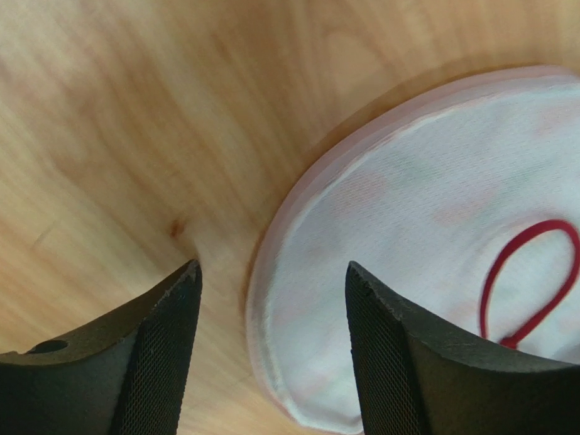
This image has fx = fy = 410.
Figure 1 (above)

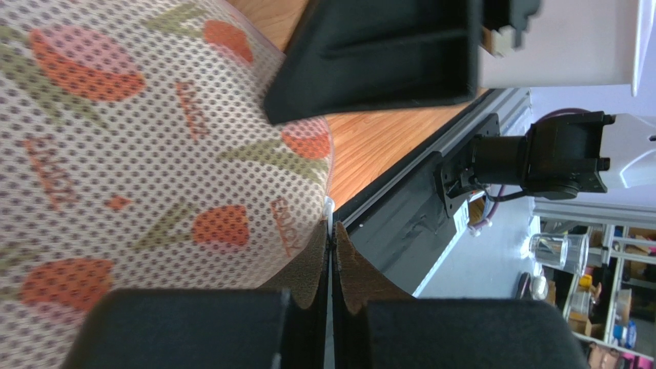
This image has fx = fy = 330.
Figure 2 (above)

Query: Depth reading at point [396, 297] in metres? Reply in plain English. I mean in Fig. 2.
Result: Relative to the camera, point [396, 297] sits at a depth of 0.079 m.
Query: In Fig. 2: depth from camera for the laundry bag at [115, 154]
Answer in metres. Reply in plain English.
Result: The distance from the camera to the laundry bag at [115, 154] is 0.105 m.
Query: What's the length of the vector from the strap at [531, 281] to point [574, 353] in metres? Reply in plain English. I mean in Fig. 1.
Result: The distance from the strap at [531, 281] to point [574, 353] is 0.086 m.
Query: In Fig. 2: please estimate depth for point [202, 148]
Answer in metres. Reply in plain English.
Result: The camera is separated from point [202, 148] by 0.120 m.
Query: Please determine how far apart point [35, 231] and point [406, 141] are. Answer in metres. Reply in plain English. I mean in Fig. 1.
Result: A straight line from point [35, 231] to point [406, 141] would be 0.126 m long.
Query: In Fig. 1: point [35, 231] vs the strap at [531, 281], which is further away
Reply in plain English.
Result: Of point [35, 231] and the strap at [531, 281], the one farther from the camera is the strap at [531, 281].
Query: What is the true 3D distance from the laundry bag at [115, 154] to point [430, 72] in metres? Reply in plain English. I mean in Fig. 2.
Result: The Euclidean distance from the laundry bag at [115, 154] to point [430, 72] measures 0.112 m.
